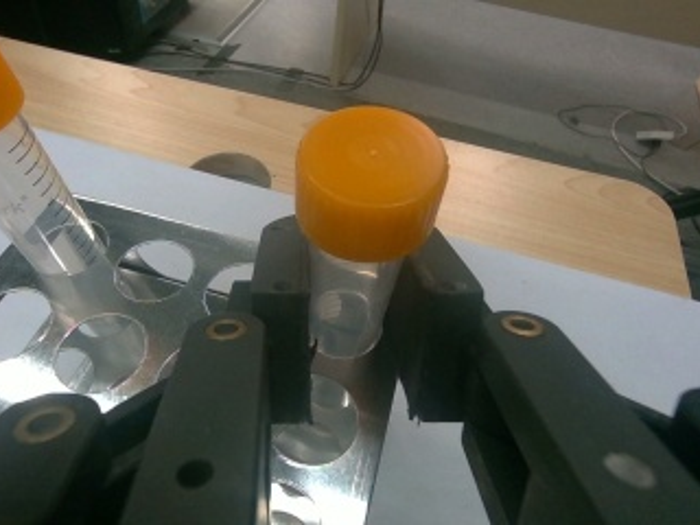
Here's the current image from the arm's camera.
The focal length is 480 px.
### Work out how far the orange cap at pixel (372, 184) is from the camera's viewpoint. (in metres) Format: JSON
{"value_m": 0.055}

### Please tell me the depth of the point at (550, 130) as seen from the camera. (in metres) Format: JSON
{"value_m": 1.500}

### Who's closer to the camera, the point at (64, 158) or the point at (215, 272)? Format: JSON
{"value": "point at (215, 272)"}

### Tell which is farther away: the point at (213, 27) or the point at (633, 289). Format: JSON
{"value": "point at (213, 27)"}

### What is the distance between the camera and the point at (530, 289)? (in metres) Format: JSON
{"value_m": 0.218}

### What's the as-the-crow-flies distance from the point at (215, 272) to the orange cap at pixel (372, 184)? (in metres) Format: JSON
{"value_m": 0.054}

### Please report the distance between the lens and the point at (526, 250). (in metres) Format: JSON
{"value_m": 0.258}

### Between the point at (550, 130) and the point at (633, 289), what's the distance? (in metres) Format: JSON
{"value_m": 1.425}

